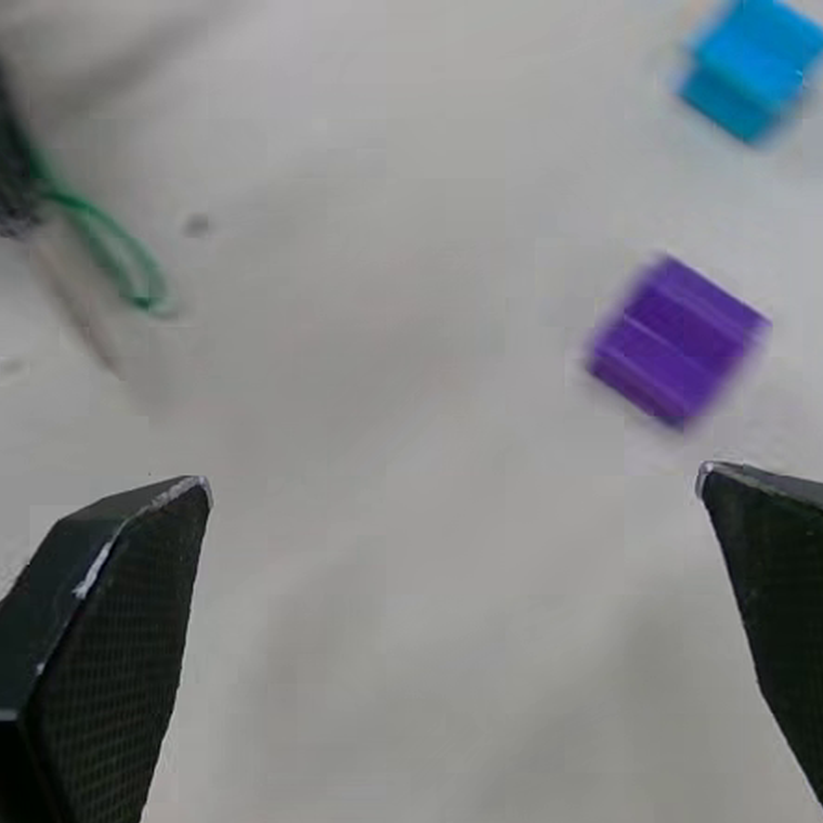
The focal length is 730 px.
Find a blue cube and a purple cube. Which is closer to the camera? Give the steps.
Blue cube: at (755, 60), depth ~ 20.1 cm
Purple cube: at (677, 342), depth ~ 16.4 cm
Depths: 16.4 < 20.1
Answer: purple cube
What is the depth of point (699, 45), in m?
0.207
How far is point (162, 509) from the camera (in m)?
0.084
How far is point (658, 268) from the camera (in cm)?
16.4
